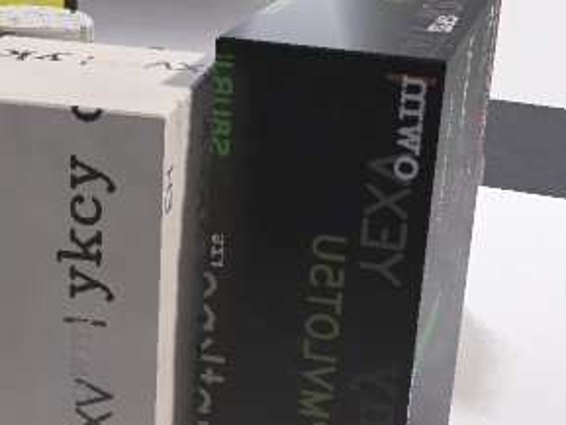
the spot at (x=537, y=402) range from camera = 656 mm
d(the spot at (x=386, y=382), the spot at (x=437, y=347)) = 74 mm
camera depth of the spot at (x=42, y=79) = 346 mm
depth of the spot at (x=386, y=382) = 361 mm
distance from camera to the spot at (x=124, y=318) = 336 mm
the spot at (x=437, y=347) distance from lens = 431 mm
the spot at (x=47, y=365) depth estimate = 343 mm
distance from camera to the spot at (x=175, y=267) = 349 mm
